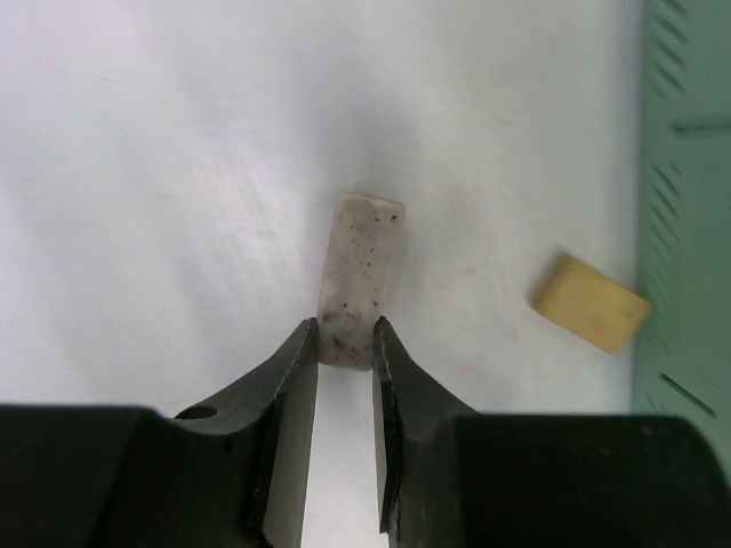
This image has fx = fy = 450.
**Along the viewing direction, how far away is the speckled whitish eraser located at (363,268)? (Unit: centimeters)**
13.8 centimeters, roughly.

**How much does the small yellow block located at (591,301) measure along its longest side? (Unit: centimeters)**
It's about 3.7 centimeters long.

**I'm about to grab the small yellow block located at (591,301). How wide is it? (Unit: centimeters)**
Around 2.2 centimeters, I'd say.

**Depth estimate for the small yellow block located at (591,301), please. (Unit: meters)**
I'd estimate 0.149 meters.

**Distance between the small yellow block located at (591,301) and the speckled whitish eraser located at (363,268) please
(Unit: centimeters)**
Approximately 7.8 centimeters.

